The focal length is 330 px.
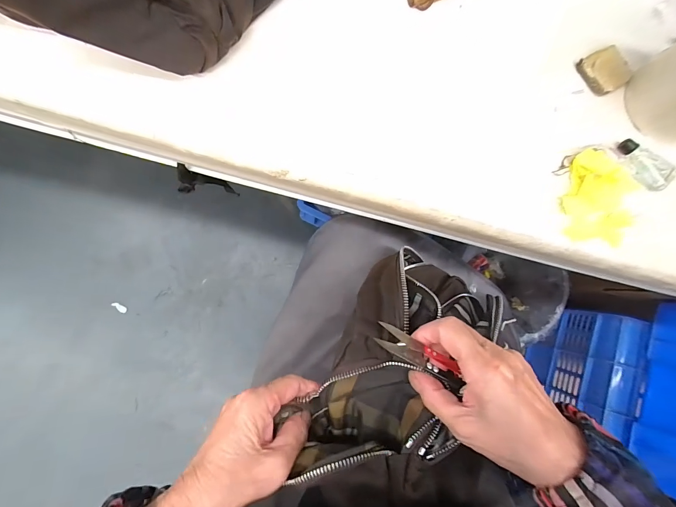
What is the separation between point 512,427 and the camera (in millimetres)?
203

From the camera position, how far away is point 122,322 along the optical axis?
86.9 centimetres

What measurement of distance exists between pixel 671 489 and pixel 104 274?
4.052 ft

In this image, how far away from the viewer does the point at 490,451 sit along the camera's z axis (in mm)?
208

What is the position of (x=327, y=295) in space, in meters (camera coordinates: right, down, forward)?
(-0.012, 0.047, 0.371)

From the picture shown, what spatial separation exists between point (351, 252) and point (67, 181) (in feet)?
3.059

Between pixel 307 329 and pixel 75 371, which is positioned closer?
pixel 307 329

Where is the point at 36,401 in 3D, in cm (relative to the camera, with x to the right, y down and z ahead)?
(-76.9, 37.7, 85.1)

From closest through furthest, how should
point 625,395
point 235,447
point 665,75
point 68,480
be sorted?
1. point 235,447
2. point 665,75
3. point 625,395
4. point 68,480

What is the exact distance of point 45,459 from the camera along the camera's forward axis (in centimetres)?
84.4

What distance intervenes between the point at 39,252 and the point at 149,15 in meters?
0.990

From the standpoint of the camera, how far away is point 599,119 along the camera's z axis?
11.44 inches

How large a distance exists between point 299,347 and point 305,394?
0.328 ft

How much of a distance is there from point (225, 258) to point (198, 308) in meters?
0.151

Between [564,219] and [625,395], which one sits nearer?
[564,219]

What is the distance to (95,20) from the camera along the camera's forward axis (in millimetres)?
210

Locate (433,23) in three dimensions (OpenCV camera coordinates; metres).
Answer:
(0.084, -0.201, 0.292)

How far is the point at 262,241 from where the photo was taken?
92.7 cm

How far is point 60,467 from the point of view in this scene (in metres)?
0.836

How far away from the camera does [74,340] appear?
0.872 m

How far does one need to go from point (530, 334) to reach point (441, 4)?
0.629 metres

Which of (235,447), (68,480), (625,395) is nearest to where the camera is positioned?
(235,447)

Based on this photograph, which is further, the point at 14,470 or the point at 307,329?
the point at 14,470
